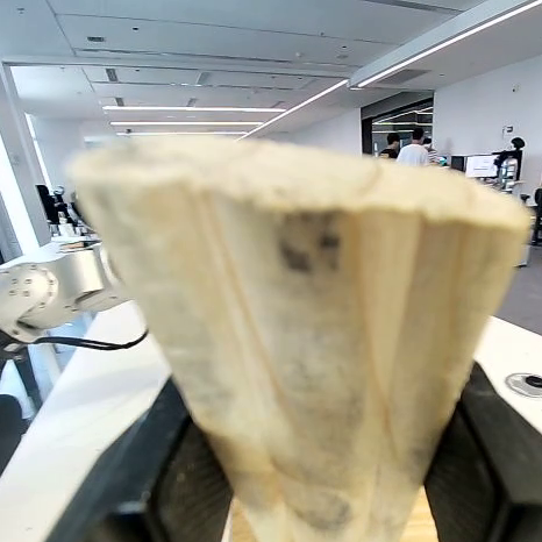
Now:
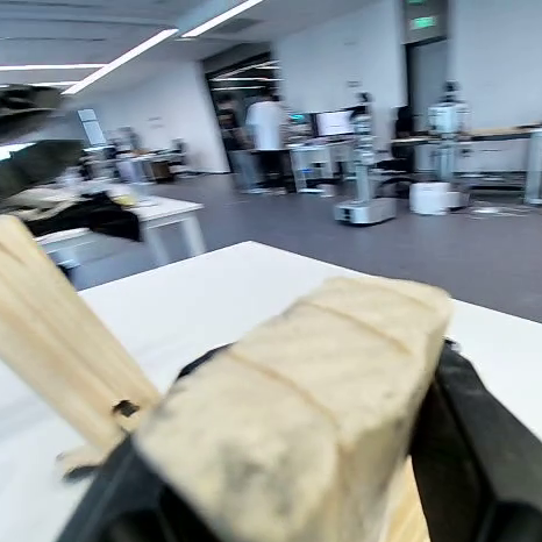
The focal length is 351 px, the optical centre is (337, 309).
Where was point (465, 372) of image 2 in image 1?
on the gripper
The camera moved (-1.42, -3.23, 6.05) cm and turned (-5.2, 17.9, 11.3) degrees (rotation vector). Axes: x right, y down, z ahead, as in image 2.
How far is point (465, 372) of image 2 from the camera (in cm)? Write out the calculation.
Match in image 1: it moves with the camera, so can't triangulate
Depth by eye ≈ 7.0 cm
